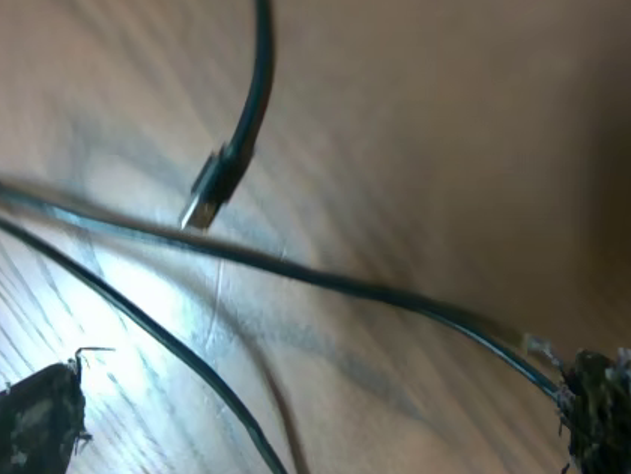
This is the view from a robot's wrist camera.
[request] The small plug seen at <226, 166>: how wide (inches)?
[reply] 0.6 in
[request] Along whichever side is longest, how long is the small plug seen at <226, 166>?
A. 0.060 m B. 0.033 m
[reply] B
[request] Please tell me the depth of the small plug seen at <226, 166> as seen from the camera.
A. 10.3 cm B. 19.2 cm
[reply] B
